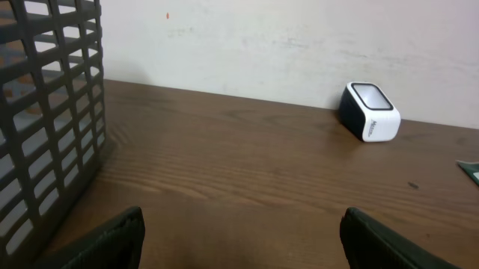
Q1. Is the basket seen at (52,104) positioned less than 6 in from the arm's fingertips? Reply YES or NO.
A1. NO

